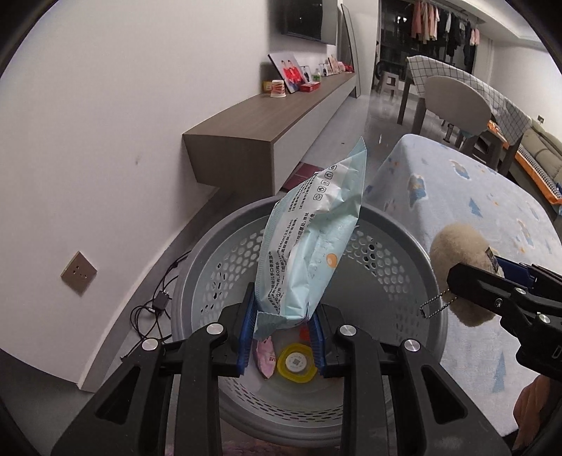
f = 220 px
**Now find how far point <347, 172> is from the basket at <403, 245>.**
approx. 16.6 centimeters

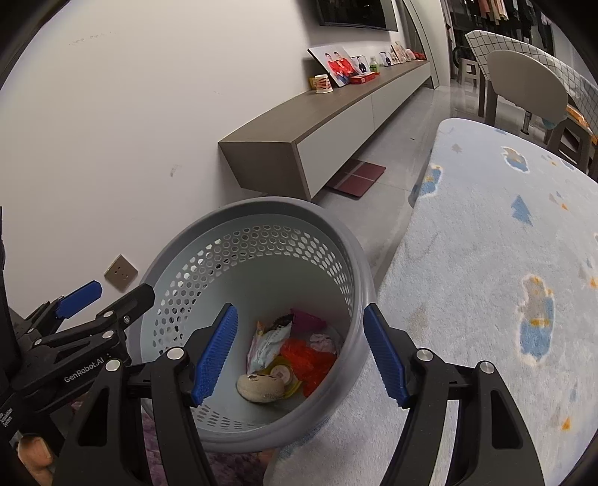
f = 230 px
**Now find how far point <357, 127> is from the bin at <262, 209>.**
approx. 68.9 centimeters

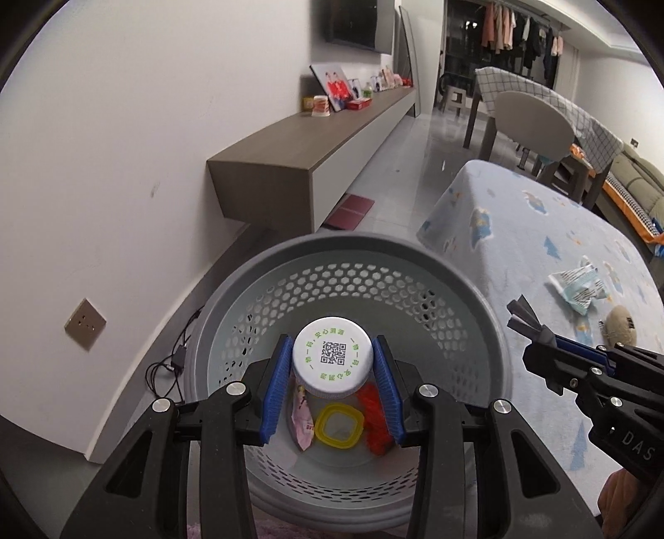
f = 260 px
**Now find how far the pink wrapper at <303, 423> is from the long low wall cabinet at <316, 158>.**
approx. 55.2 centimeters

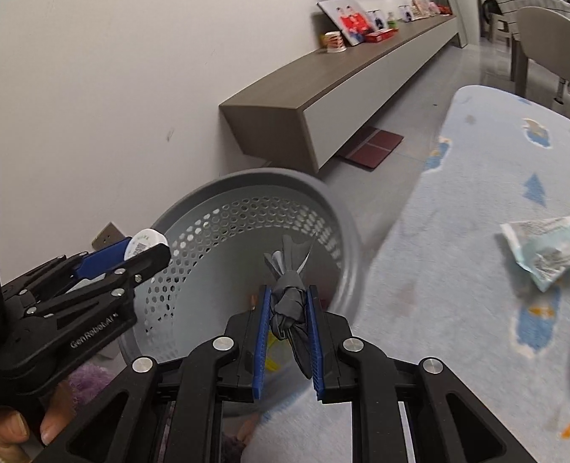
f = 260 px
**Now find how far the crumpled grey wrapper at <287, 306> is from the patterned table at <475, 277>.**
approx. 16.2 centimeters

